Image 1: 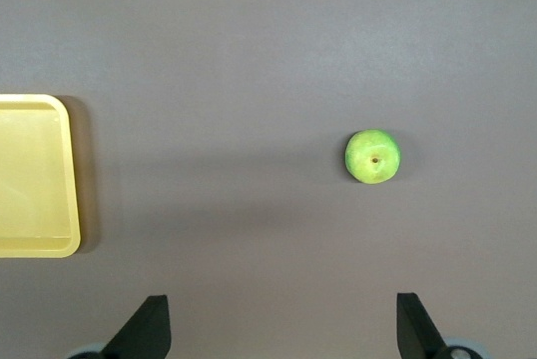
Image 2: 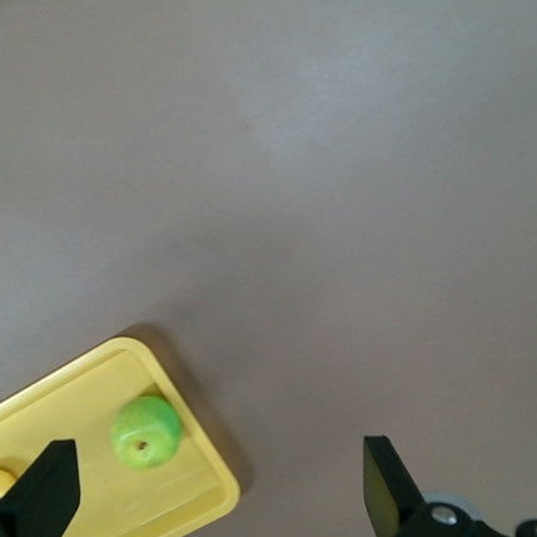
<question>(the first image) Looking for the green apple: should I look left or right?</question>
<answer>right</answer>
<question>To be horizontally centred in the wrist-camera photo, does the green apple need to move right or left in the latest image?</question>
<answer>right</answer>
